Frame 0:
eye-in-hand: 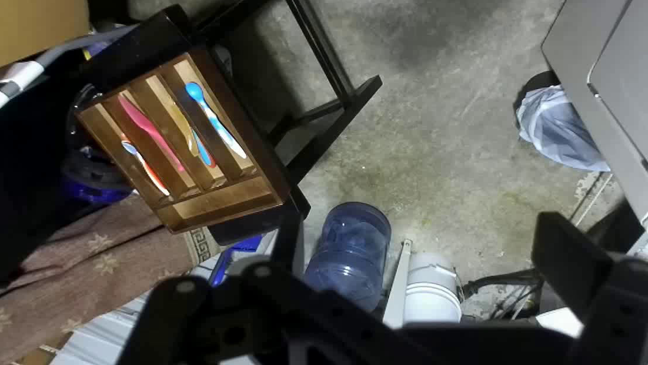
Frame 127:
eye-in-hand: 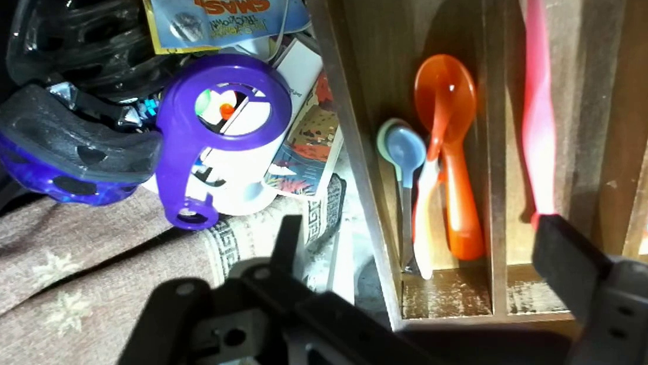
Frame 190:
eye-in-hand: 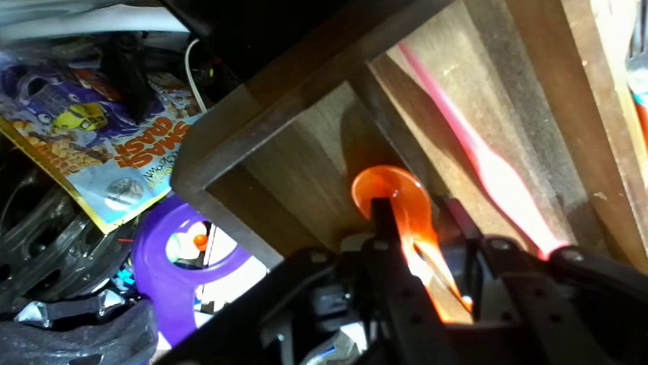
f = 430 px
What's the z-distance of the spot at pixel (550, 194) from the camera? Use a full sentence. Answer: Along the camera's viewing axis, the spot at pixel (550, 194) is 23 cm out.
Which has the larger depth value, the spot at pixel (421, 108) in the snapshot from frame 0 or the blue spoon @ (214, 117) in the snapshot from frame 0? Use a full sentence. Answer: Comparing how far the spot at pixel (421, 108) in the snapshot from frame 0 and the blue spoon @ (214, 117) in the snapshot from frame 0 are from the camera, the farther is the spot at pixel (421, 108) in the snapshot from frame 0.
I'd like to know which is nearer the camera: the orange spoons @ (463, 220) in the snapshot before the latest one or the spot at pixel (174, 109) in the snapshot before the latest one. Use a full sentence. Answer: In the depth comparison of the orange spoons @ (463, 220) in the snapshot before the latest one and the spot at pixel (174, 109) in the snapshot before the latest one, the closer one is the orange spoons @ (463, 220) in the snapshot before the latest one.
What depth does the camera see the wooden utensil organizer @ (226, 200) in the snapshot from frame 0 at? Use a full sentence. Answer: The camera sees the wooden utensil organizer @ (226, 200) in the snapshot from frame 0 at a depth of 88 cm.
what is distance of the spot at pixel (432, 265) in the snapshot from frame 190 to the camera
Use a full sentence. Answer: The camera sees the spot at pixel (432, 265) in the snapshot from frame 190 at a depth of 23 cm.
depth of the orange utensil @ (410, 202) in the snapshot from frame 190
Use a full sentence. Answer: The range from the camera to the orange utensil @ (410, 202) in the snapshot from frame 190 is 21 cm.
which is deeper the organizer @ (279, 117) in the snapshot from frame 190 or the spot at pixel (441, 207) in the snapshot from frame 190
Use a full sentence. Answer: Depth comparison of the organizer @ (279, 117) in the snapshot from frame 190 and the spot at pixel (441, 207) in the snapshot from frame 190: the farther is the spot at pixel (441, 207) in the snapshot from frame 190.
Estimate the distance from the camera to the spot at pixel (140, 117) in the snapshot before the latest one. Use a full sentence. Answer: In camera coordinates, the spot at pixel (140, 117) in the snapshot before the latest one has a depth of 67 cm.
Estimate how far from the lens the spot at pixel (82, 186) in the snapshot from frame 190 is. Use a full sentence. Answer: From the lens, the spot at pixel (82, 186) in the snapshot from frame 190 is about 52 cm away.
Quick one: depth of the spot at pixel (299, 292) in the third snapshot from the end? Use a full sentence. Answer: The spot at pixel (299, 292) in the third snapshot from the end is at a depth of 10 cm.
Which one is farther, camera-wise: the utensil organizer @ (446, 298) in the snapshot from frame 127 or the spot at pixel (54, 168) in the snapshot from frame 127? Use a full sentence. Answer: Comparing how far the utensil organizer @ (446, 298) in the snapshot from frame 127 and the spot at pixel (54, 168) in the snapshot from frame 127 are from the camera, the farther is the spot at pixel (54, 168) in the snapshot from frame 127.
